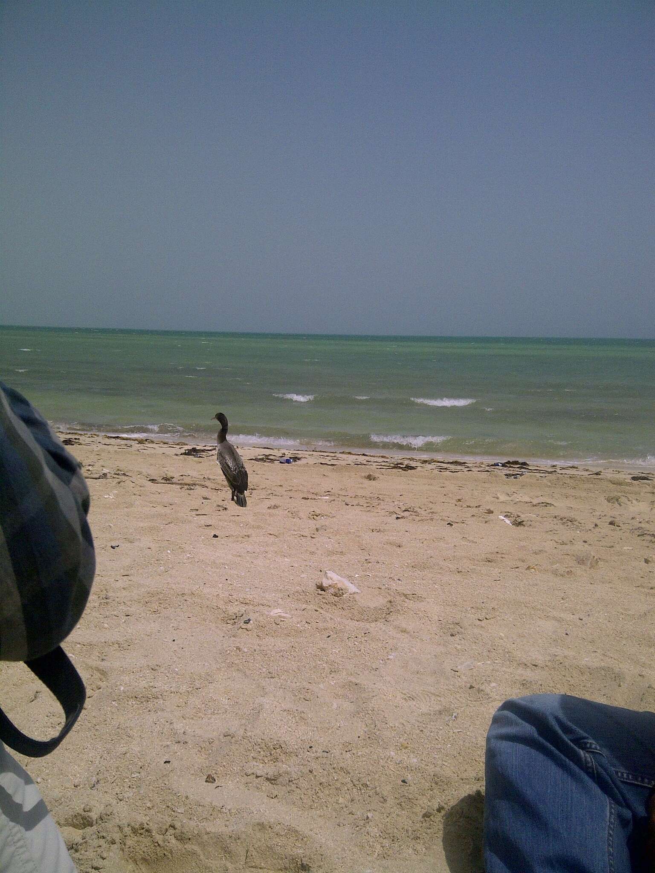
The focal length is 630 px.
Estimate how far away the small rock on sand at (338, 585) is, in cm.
355.1
